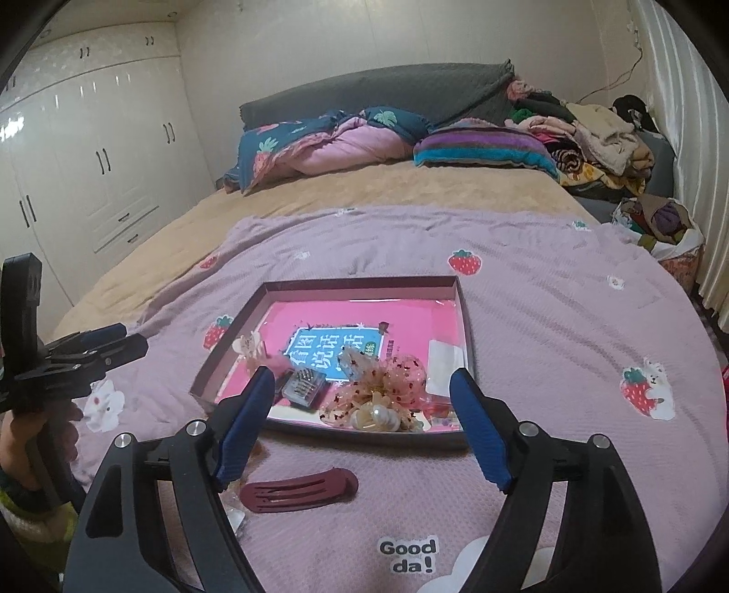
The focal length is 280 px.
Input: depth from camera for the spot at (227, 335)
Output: 35.3 centimetres or so.
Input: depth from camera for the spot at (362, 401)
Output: 25.3 centimetres or so.
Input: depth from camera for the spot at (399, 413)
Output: 23.2 centimetres or so.
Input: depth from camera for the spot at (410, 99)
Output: 156.7 centimetres or so.
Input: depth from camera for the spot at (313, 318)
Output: 40.4 centimetres or so.
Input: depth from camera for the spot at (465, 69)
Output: 136.6 centimetres or so.
